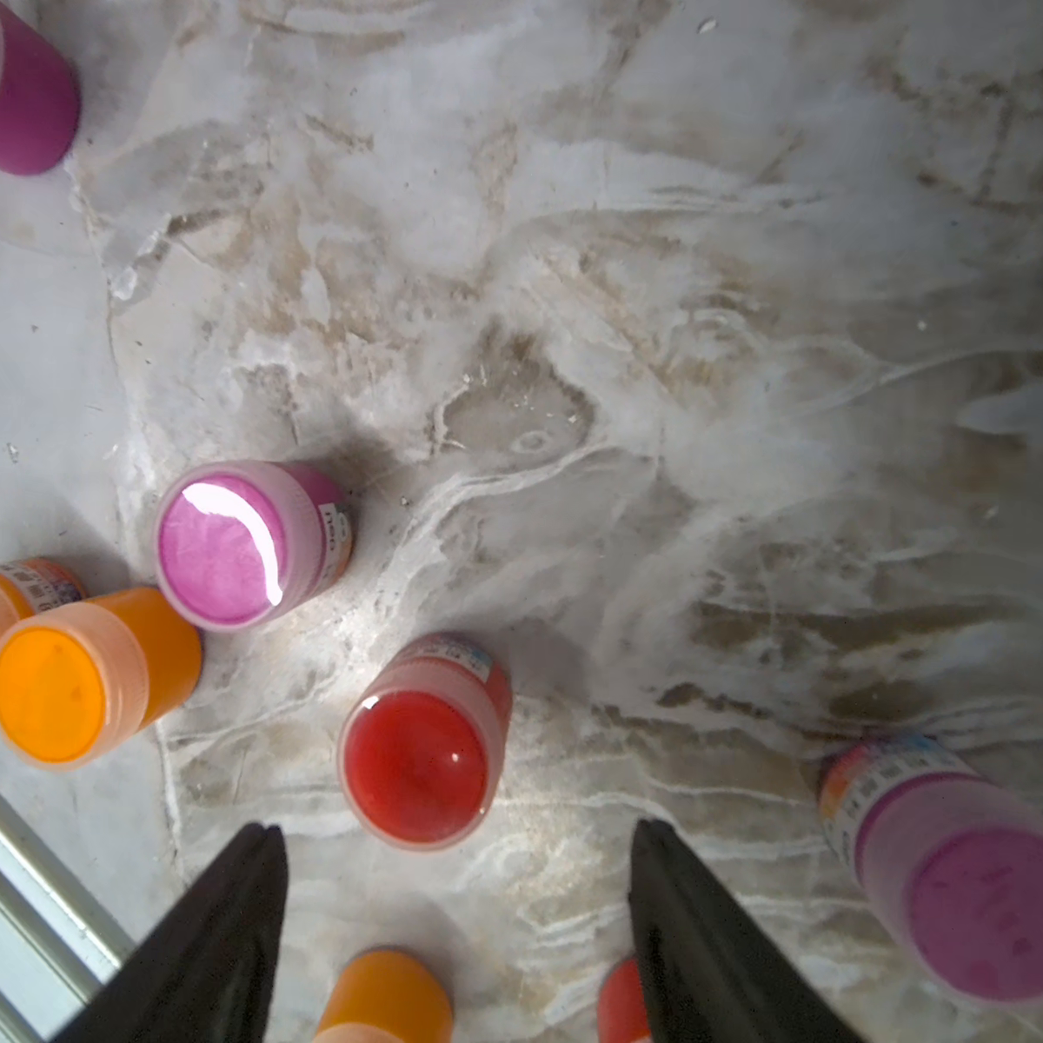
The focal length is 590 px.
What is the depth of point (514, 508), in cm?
14.2
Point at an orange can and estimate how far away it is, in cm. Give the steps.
Position in the image: (386, 1005)
Endpoints: (331, 996), (448, 996)
Size in the image = 448 - 331 = 117 px
Real size ≈ 3.0 cm
Distance = focal length * real size / size in the image = 590 * 3.0 / 117 = 15.1 cm
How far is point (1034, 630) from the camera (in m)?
0.125
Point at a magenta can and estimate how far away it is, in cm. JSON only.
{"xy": [253, 530], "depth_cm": 11.8}
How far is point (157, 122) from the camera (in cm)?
15.1
